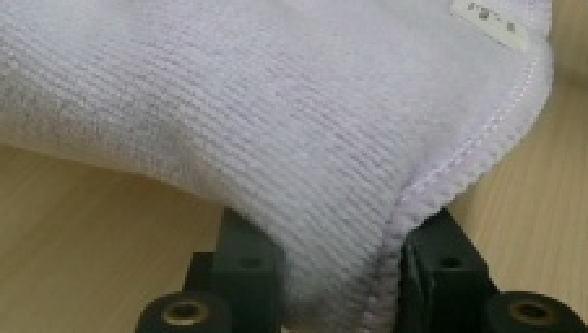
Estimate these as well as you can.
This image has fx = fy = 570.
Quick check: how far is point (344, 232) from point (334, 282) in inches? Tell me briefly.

As the crow flies, point (344, 232) to point (334, 282) is 0.3 in.

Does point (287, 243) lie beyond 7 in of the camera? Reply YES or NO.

NO

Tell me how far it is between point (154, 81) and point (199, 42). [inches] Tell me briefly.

The distance of point (154, 81) from point (199, 42) is about 0.4 in.

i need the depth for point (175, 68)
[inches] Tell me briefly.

The z-distance from the camera to point (175, 68) is 3.6 in.

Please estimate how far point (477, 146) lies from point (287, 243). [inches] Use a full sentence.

In the real scene, point (477, 146) and point (287, 243) are separated by 1.5 in, point to point.

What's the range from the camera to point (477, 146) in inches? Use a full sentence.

From the viewpoint of this photo, point (477, 146) is 3.9 in away.

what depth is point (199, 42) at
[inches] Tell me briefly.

Point (199, 42) lies at roughly 3.7 in from the camera.

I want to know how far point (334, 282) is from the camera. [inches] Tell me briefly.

The camera depth at point (334, 282) is 3.5 in.

